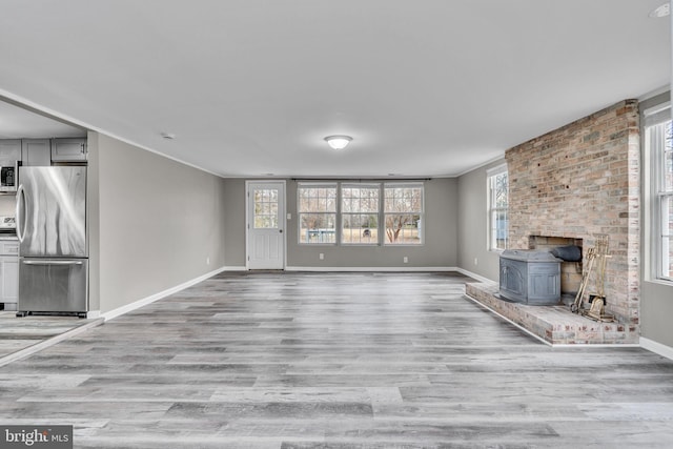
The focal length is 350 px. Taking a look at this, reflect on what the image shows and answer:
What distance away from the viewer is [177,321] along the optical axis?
4277 millimetres

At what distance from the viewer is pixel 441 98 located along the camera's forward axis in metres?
3.17

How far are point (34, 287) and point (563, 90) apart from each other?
6.15 meters

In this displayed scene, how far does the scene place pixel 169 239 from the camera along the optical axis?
5910 mm

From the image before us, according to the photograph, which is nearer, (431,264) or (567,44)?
(567,44)

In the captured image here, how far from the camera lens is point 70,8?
1.82m

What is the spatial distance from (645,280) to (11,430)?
16.4 ft

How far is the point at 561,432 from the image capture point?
2016 millimetres

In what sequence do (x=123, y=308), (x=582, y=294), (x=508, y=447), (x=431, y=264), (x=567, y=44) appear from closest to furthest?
(x=508, y=447) → (x=567, y=44) → (x=582, y=294) → (x=123, y=308) → (x=431, y=264)

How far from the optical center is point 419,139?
472cm

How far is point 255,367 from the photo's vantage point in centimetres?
291

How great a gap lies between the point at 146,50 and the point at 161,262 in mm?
4144

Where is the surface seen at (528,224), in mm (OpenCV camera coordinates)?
(2750, 0, 4992)

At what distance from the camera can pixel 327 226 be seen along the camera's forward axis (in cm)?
863

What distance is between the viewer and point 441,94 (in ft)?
10.1

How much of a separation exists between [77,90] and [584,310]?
5.36 meters

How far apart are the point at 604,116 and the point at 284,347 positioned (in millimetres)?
3986

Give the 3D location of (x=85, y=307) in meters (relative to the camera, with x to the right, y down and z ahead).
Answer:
(-3.05, 1.01, 4.23)

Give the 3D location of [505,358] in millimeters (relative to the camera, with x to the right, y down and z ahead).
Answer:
(1499, 1186, 3094)

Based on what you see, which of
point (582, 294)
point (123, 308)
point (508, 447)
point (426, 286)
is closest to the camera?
point (508, 447)

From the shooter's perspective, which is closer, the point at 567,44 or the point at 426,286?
the point at 567,44

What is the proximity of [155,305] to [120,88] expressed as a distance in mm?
3301
